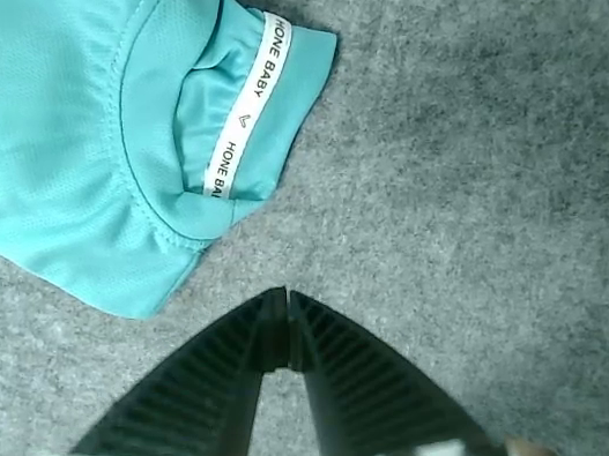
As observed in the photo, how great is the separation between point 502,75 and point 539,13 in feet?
0.079

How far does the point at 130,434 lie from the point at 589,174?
18.3cm

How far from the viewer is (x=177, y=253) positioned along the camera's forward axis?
19.6 centimetres

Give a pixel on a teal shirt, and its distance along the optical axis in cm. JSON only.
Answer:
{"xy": [54, 121], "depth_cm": 17.7}

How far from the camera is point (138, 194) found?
187mm

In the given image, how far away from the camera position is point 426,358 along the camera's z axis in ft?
0.719

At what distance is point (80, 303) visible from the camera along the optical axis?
0.230 m

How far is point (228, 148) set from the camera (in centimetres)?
19.0

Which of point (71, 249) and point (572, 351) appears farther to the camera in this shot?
point (572, 351)

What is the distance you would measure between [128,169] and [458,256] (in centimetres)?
13.0

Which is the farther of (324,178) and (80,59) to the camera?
(324,178)

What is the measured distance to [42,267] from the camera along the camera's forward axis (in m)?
0.194

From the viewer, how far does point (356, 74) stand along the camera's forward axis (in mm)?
194

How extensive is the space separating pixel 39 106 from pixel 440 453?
162 mm

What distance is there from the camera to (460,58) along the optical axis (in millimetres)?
189

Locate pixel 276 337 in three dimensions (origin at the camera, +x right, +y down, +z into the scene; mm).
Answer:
(-6, 26, 123)

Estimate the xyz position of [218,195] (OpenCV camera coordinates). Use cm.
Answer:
(-3.2, -1.2, 19.6)

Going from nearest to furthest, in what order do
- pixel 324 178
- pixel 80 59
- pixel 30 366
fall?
pixel 80 59, pixel 324 178, pixel 30 366
